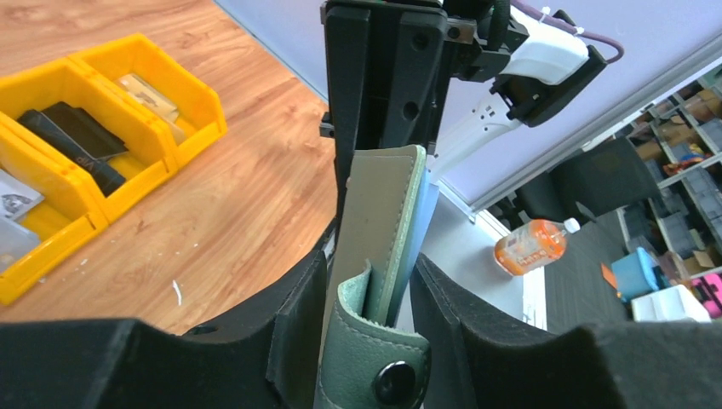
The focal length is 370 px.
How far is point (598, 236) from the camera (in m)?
4.185
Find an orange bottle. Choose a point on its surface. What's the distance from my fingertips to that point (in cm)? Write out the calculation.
Where the fingertips would meet: at (365, 254), depth: about 14.9 cm
Orange bottle: at (532, 247), depth: about 87.2 cm
Forward = object depth - fingertip depth = 87.2 - 14.9 = 72.3 cm
Right of the fingertips: about 39.4 cm
Down from the fingertips: about 7.5 cm
Straight-line distance = sqrt(forward^2 + right^2 + down^2) = sqrt(72.3^2 + 39.4^2 + 7.5^2) = 82.7 cm
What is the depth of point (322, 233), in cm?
65.7
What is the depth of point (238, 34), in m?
0.803
